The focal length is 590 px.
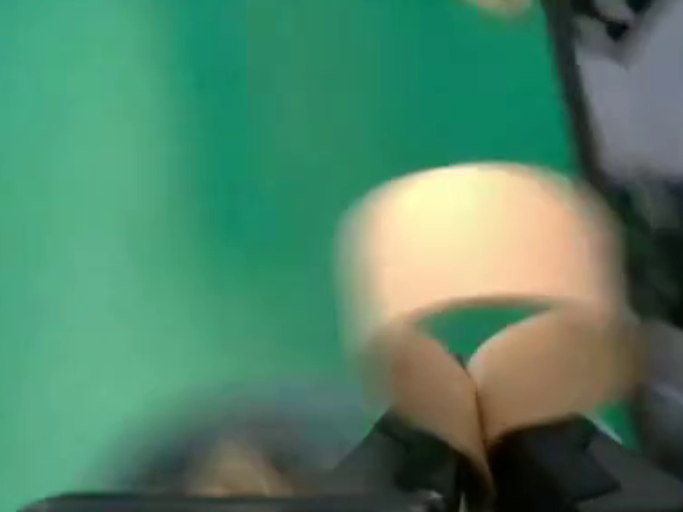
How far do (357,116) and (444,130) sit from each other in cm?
6.2

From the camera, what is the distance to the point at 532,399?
7.9cm

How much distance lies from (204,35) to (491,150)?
0.686 feet

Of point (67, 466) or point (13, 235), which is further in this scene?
point (13, 235)

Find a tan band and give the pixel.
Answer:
[482, 294]

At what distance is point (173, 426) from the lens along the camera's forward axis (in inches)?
11.34

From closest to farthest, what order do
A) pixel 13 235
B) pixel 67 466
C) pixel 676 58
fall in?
pixel 67 466 < pixel 13 235 < pixel 676 58

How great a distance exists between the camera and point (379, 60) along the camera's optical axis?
0.42m

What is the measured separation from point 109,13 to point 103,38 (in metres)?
0.02

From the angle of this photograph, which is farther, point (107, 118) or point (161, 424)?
point (107, 118)

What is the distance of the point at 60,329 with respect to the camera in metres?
0.30

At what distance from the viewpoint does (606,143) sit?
0.44 metres

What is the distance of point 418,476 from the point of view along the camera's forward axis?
59 mm

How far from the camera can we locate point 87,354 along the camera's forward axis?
297 millimetres

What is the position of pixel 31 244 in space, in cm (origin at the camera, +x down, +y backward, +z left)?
(-0.6, -31.8, 16.0)

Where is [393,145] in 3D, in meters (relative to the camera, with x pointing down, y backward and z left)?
(-0.074, -0.392, -0.036)

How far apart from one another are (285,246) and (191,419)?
109 millimetres

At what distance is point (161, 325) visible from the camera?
31.0 centimetres
